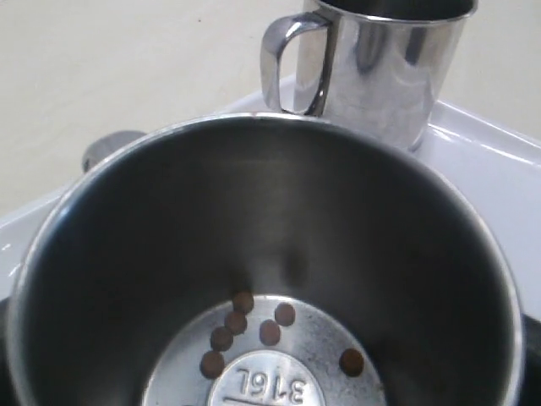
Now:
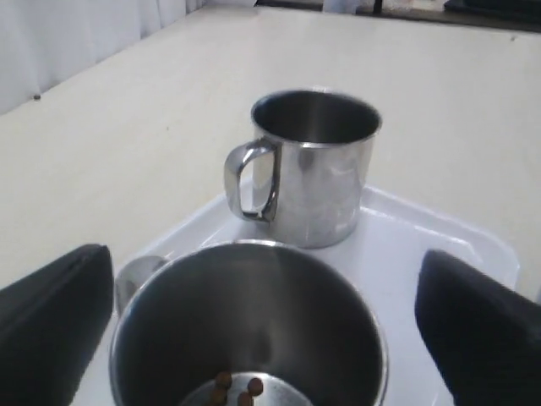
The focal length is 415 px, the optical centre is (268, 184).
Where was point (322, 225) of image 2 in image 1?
[379, 135]
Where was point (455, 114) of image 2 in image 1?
out of view
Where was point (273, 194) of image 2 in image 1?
[320, 93]
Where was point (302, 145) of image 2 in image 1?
[367, 18]
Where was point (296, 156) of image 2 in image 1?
[357, 35]
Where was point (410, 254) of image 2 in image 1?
[488, 181]
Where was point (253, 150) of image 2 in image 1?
[300, 24]
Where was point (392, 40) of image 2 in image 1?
out of view
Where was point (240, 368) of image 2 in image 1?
[265, 290]
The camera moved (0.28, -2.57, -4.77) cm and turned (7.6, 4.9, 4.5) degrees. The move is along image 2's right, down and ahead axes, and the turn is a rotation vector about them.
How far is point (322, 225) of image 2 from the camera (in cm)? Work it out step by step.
Same point in image 1: (379, 135)
Lens distortion: small
Without the rotation = (379, 135) rotated by (-7.6, -4.9, -4.5) degrees = (339, 184)
Shift in y = 184 - 225 = -41 px
Pixels from centre = 184 - 184 = 0 px
Depth = (focal length · move down - pixels from centre · move ahead) / shift = (415 · (-2.57) - 0 · (-4.77)) / (-41) = (-1066.55 - 0) / (-41) = -1066.55 / (-41) = 26.0 cm
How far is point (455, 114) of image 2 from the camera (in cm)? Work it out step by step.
Same point in image 1: out of view, so can't triangulate
Depth ≈ 45.8 cm
